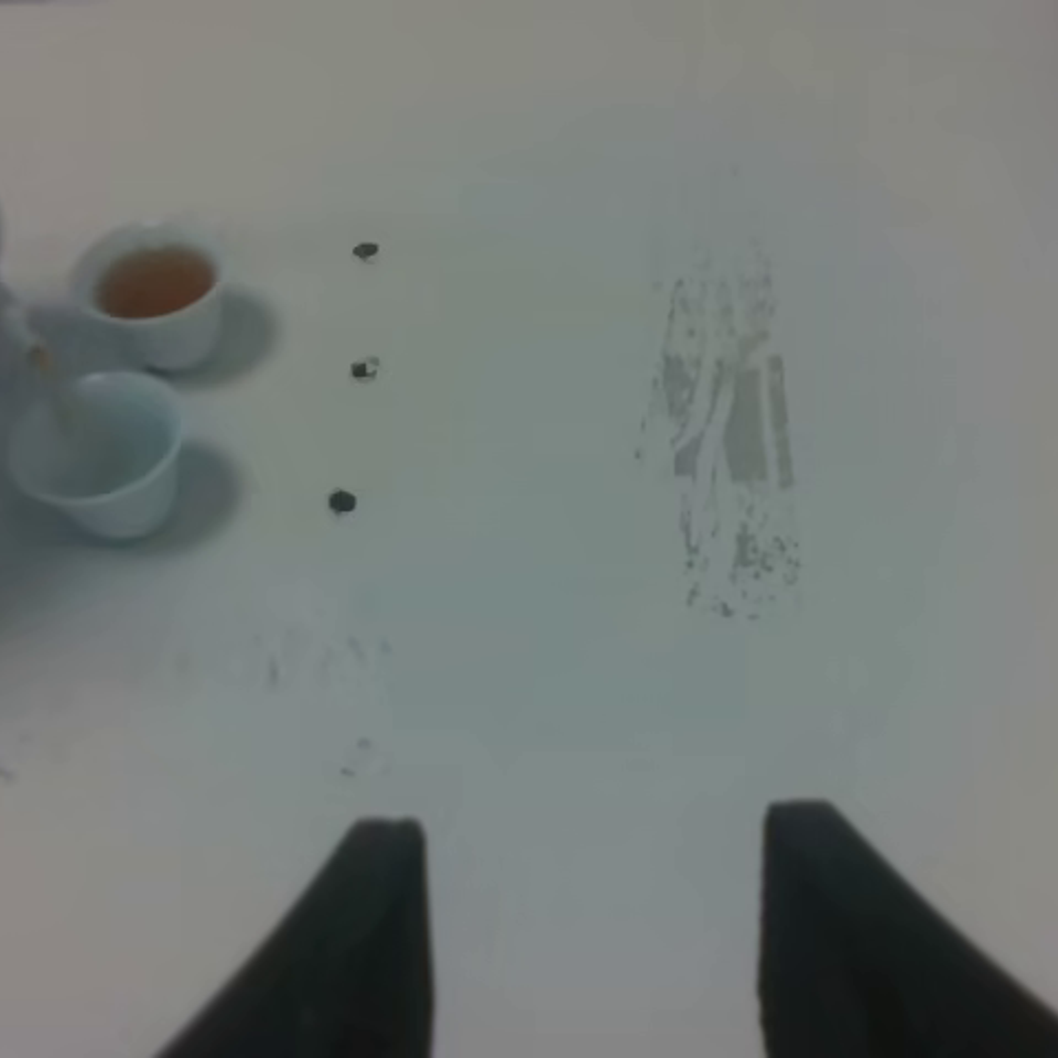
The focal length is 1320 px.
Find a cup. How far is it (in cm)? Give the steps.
Pixel: (148, 281)
Endpoints: (104, 237), (215, 343)
Size in the image = sqrt((215 - 104)^2 + (343 - 237)^2) = 153 px
Real size ≈ 5.6 cm
Distance from the camera = focal length * real size / size in the image = 1320 * 5.6 / 153 = 48.3 cm
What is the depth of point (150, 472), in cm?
44.0
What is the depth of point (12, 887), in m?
0.395
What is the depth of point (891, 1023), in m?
0.082
